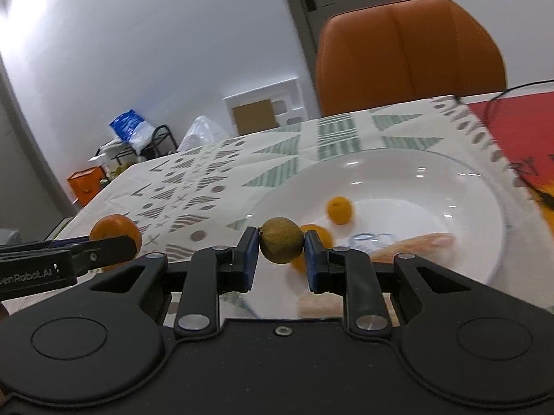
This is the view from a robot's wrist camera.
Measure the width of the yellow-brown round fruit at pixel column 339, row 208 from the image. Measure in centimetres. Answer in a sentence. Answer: The width across the yellow-brown round fruit at pixel column 339, row 208 works out to 2 cm.
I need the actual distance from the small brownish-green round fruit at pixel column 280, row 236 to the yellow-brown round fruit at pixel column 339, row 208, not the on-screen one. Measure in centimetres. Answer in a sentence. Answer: The 3D distance between the small brownish-green round fruit at pixel column 280, row 236 and the yellow-brown round fruit at pixel column 339, row 208 comes to 14 cm.
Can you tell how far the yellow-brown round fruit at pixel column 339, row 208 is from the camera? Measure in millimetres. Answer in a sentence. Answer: The z-distance from the camera to the yellow-brown round fruit at pixel column 339, row 208 is 259 mm.
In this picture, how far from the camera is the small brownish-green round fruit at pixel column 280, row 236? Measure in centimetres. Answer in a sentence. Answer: The small brownish-green round fruit at pixel column 280, row 236 is at a depth of 13 cm.
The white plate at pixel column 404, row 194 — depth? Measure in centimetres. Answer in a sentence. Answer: The white plate at pixel column 404, row 194 is at a depth of 26 cm.
